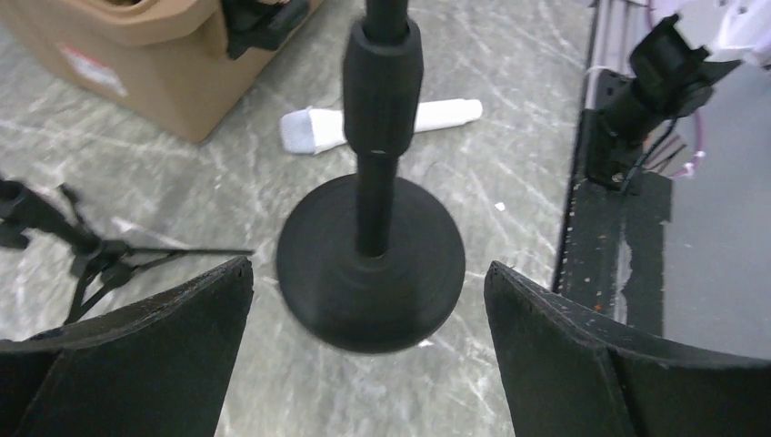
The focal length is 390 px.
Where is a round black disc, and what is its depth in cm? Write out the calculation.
Location: (370, 304)
Opposite edges: (276, 257), (464, 272)
Size in pixels = sqrt((464 - 276)^2 + (272 - 257)^2) = 189 px
True size ≈ 10.6 cm
Depth = focal length * true size / size in pixels = 390 * 10.6 / 189 = 21.9 cm
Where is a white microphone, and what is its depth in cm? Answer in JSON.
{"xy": [312, 127], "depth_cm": 39.6}
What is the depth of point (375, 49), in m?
0.101
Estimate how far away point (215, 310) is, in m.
0.115
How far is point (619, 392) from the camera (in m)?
0.064
